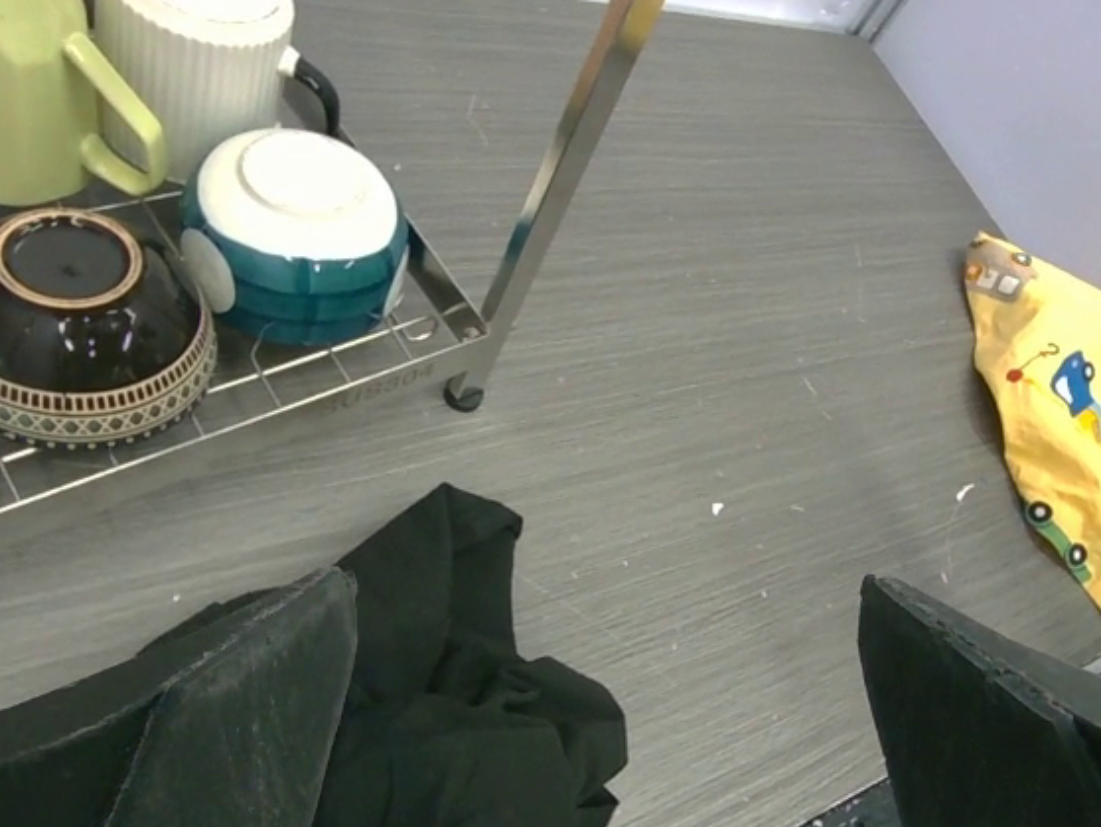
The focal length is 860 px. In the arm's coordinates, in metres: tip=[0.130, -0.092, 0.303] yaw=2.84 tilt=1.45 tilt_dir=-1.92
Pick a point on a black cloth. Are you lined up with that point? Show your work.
Black cloth: pixel (464, 804)
Going straight down, the gripper lands at: (395, 802)
Error right in the picture ≈ 0.022 m
Error up in the picture ≈ 0.000 m
Picture right, in the arm's axes = (cos(yaw), sin(yaw)) = (cos(2.84), sin(2.84)) = (-0.955, 0.297)
Picture up, in the arm's axes = (-sin(yaw), cos(yaw)) = (-0.297, -0.955)
Move = error right × picture right + error up × picture up = 0.022 × (-0.955, 0.297) + 0.000 × (-0.297, -0.955) = (-0.021, 0.007) m
Target = tip + move = (0.130, -0.092) + (-0.021, 0.007) = (0.109, -0.085) m
Length of the move = √((-0.021)² + 0.007²) = 0.022 m
Lined up (within 0.02 m)? 0.022 ≥ 0.02, so no
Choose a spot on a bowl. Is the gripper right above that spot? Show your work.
Bowl: pixel (70, 320)
Going straight down, the gripper lands at: (395, 802)
Error right in the picture ≈ -0.152 m
Error up in the picture ≈ 0.166 m
Picture right, in the arm's axes = (cos(yaw), sin(yaw)) = (cos(2.84), sin(2.84)) = (-0.955, 0.297)
Picture up, in the arm's axes = (-sin(yaw), cos(yaw)) = (-0.297, -0.955)
Move = error right × picture right + error up × picture up = -0.152 × (-0.955, 0.297) + 0.166 × (-0.297, -0.955) = (0.096, -0.204) m
Target = tip + move = (0.130, -0.092) + (0.096, -0.204) = (0.226, -0.296) m
Length of the move = √(0.096² + (-0.204)²) = 0.225 m
Lined up (within 0.02 m)? 0.225 ≥ 0.02, so no
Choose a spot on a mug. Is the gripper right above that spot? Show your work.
Mug: pixel (0, 74)
Going straight down, the gripper lands at: (395, 802)
Error right in the picture ≈ -0.207 m
Error up in the picture ≈ 0.266 m
Picture right, in the arm's axes = (cos(yaw), sin(yaw)) = (cos(2.84), sin(2.84)) = (-0.955, 0.297)
Picture up, in the arm's axes = (-sin(yaw), cos(yaw)) = (-0.297, -0.955)
Move = error right × picture right + error up × picture up = -0.207 × (-0.955, 0.297) + 0.266 × (-0.297, -0.955) = (0.119, -0.316) m
Target = tip + move = (0.130, -0.092) + (0.119, -0.316) = (0.249, -0.408) m
Length of the move = √(0.119² + (-0.316)²) = 0.338 m
Lined up (within 0.02 m)? 0.338 ≥ 0.02, so no
